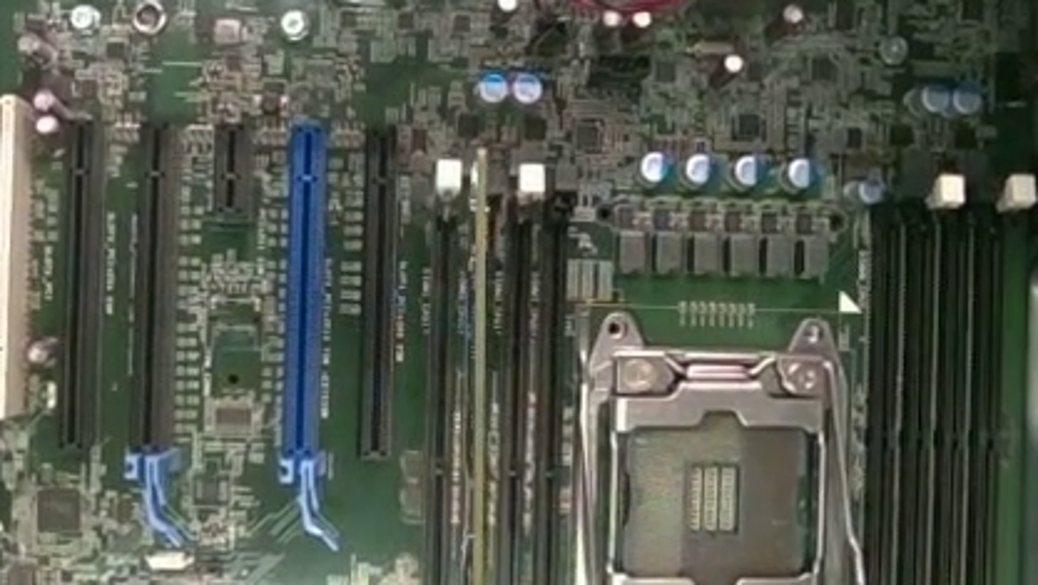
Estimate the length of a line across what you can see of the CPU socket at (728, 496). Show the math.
Actual size ≈ 7.8 cm
Edge pixels: (575, 494), (849, 498)
Size in pixels = √((849 − 575)² + (498 − 494)²) = 274 px
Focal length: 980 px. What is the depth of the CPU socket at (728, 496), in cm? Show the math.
Depth = focal length × actual size ÷ size in pixels = 980 × 7.8 ÷ 274 = 27.9 cm
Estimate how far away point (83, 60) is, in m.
0.276
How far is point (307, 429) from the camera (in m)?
0.271
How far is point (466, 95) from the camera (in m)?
0.279
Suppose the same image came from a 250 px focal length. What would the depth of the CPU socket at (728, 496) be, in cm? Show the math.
Depth = focal length × actual size ÷ size in pixels = 250 × 7.8 ÷ 274 = 7.1 cm
